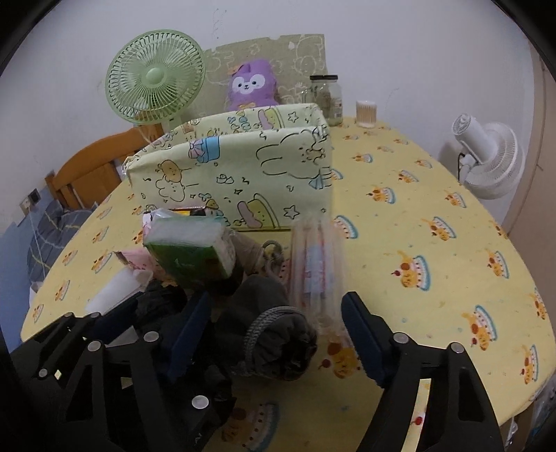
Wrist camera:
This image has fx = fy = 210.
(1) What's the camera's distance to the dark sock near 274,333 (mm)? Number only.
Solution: 92
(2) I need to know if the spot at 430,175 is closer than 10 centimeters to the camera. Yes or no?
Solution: No
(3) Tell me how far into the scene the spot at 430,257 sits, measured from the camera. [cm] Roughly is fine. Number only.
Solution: 16
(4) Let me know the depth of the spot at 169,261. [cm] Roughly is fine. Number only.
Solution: 12
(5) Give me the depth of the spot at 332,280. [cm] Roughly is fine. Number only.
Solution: 14
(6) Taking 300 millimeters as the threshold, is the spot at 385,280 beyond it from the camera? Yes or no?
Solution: No
